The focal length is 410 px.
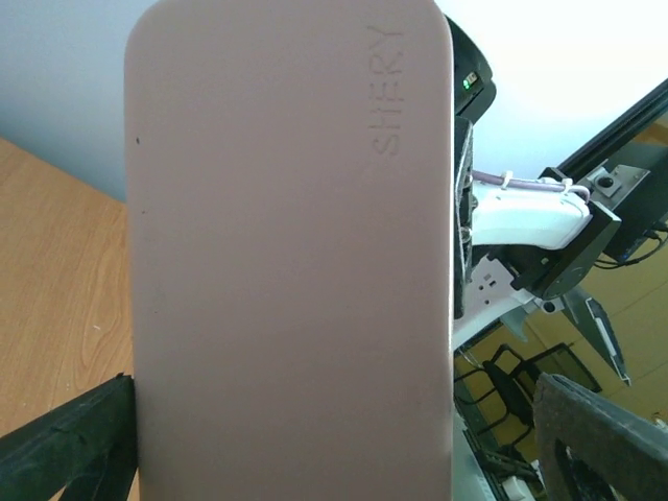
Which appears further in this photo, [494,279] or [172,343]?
[494,279]

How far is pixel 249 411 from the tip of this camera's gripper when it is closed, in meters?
0.02

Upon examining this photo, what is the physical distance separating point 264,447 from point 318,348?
0.074ft

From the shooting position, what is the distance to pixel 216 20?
7.3cm

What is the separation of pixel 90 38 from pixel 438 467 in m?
0.64

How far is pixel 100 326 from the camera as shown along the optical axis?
0.44 metres

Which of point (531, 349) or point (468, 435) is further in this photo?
point (531, 349)

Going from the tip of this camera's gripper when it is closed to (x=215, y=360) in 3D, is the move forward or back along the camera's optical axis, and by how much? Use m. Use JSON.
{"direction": "back", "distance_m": 0.017}

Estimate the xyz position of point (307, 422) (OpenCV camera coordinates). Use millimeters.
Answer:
(-4, 33, 79)

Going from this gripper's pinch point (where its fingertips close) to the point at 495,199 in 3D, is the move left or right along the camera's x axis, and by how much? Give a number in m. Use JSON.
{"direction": "right", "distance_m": 0.132}

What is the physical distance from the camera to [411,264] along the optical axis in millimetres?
76

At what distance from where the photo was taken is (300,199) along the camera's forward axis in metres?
0.07

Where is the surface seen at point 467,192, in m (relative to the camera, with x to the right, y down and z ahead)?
(0.101, -0.044, 0.302)

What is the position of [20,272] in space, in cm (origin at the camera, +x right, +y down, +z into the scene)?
(-31.7, 2.2, 41.2)

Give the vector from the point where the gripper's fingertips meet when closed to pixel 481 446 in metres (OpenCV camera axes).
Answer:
(0.349, 0.416, 0.845)

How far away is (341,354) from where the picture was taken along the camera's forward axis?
7.8 centimetres

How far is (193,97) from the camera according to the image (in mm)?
74

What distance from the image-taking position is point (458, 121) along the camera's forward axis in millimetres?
252

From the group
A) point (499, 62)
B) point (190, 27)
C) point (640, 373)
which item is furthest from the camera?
point (640, 373)

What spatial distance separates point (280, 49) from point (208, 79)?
0.56 inches

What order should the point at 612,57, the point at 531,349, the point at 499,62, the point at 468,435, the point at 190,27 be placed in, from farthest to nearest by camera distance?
1. the point at 531,349
2. the point at 468,435
3. the point at 612,57
4. the point at 499,62
5. the point at 190,27

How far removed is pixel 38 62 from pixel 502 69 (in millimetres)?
717

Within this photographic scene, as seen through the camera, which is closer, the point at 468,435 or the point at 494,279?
the point at 494,279

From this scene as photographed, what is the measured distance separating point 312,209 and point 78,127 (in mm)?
642

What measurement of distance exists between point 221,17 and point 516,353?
11.395ft

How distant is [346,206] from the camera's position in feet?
0.25

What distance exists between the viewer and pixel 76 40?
523 mm
